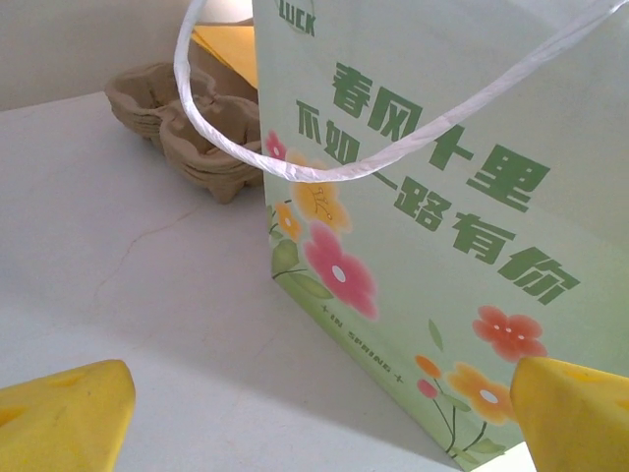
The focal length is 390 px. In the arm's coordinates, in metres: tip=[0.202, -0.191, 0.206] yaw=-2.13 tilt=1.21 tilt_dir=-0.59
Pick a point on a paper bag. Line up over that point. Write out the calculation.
Paper bag: pixel (442, 197)
Where the gripper would land: below the picture
Gap right in the picture ~ 0.045 m
Gap up in the picture ~ 0.068 m
Picture right, in the arm's axes = (cos(yaw), sin(yaw)) = (cos(-2.13), sin(-2.13)) = (-0.531, -0.848)
Picture up, in the arm's axes = (-sin(yaw), cos(yaw)) = (0.848, -0.531)
Move = gap right * picture right + gap up * picture up = 0.045 * (-0.531, -0.848) + 0.068 * (0.848, -0.531) = (0.034, -0.074) m
Goal = tip + move = (0.202, -0.191) + (0.034, -0.074) = (0.236, -0.265) m
Length of the move = sqrt(0.034**2 + (-0.074)**2) = 0.081 m
Lined up before moving (within 0.02 m)? 0.081 >= 0.02, so no
